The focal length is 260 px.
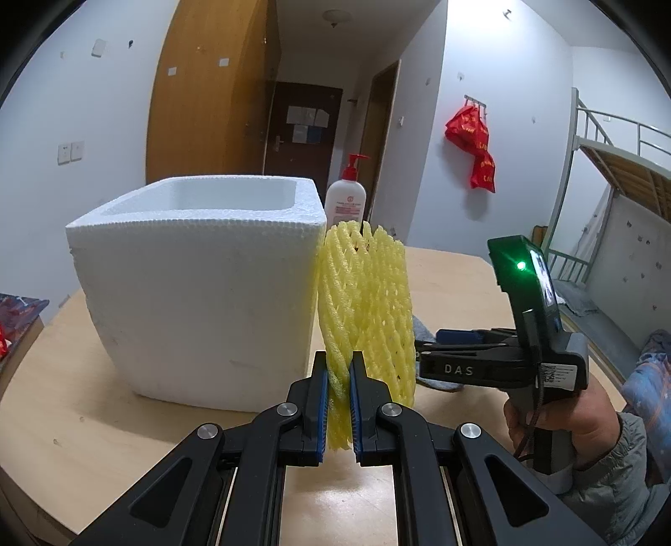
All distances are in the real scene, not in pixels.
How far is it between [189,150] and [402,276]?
1.72 m

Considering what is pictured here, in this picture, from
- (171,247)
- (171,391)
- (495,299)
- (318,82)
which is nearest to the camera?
(171,247)

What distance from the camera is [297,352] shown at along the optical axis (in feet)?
0.53

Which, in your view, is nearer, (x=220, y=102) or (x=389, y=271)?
(x=389, y=271)

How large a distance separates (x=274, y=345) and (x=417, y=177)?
1.75 m

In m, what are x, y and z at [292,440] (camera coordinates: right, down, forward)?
(-0.013, 0.045, 0.069)

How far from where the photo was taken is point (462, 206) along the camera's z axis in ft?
5.45

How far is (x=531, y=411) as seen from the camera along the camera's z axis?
123 mm

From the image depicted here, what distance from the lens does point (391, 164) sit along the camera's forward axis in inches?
77.78

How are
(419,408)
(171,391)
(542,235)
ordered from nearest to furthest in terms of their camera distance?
1. (171,391)
2. (419,408)
3. (542,235)

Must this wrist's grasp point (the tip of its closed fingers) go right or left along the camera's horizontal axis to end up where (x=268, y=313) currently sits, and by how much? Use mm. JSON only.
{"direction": "left", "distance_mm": 38}

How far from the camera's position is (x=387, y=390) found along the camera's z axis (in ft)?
0.31

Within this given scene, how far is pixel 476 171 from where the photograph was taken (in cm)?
148.3

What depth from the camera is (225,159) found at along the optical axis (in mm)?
1392

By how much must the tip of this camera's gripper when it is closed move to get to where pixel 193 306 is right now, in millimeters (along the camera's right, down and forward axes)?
(-82, -27, 1)

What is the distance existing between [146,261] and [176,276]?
0.02m

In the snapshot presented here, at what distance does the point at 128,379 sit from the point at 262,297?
0.517ft

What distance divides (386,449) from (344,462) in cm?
13.4

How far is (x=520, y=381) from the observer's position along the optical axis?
124mm

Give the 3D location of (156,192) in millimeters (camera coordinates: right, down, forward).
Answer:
(-174, -96, 191)

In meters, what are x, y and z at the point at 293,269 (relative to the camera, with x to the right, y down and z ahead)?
(-0.022, -0.012, 0.129)

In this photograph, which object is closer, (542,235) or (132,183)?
(132,183)

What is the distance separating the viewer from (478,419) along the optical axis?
0.21m

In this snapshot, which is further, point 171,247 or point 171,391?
point 171,391

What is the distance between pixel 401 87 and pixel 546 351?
95.75 inches

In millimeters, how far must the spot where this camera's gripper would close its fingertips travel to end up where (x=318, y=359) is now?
22

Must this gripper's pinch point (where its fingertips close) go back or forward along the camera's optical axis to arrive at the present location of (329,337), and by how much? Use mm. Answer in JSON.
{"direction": "back", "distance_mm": 21}
